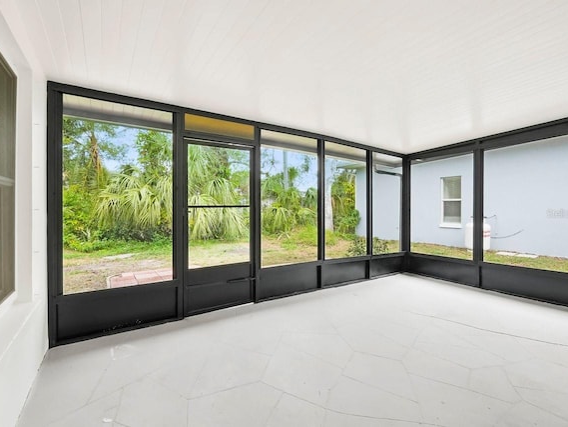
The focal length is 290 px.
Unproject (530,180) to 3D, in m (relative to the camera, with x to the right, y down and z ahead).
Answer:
(3.91, -0.52, 4.77)

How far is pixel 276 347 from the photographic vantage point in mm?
2754

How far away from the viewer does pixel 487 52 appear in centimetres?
227

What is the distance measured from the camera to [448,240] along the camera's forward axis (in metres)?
5.91

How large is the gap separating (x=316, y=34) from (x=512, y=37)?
1361mm

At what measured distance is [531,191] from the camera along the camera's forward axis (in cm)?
477

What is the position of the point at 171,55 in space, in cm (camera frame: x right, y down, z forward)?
(-89, -124, 227)

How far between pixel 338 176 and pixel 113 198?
3564 mm

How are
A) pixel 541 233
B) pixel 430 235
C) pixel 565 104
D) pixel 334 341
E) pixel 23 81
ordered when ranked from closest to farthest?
pixel 23 81 → pixel 334 341 → pixel 565 104 → pixel 541 233 → pixel 430 235

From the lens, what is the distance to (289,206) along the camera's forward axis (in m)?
4.53

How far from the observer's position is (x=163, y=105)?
3.28 metres

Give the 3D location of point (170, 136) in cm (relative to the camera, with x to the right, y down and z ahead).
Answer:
(-134, -90, 339)

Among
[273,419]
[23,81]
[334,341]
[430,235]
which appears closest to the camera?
[273,419]

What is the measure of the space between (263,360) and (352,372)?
75 centimetres

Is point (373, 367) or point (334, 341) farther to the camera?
point (334, 341)

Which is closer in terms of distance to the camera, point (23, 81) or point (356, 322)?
point (23, 81)

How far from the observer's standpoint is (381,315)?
3660 mm

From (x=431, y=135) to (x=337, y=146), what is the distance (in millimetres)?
1454

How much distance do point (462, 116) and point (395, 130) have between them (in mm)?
871

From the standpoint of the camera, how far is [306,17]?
1.83 m

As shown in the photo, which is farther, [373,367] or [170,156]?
[170,156]

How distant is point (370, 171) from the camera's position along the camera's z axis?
553 centimetres

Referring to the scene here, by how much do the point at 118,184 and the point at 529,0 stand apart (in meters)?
3.58
